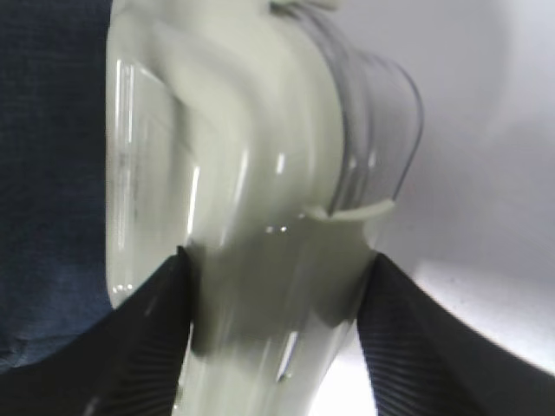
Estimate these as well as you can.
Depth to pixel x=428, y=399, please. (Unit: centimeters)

7.2 centimeters

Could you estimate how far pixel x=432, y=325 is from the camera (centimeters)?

8.1 centimeters

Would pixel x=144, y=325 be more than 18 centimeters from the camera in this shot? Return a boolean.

false

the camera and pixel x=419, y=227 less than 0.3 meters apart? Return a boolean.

true

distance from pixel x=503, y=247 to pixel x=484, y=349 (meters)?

0.047 meters

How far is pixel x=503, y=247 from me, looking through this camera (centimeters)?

11.2 centimeters

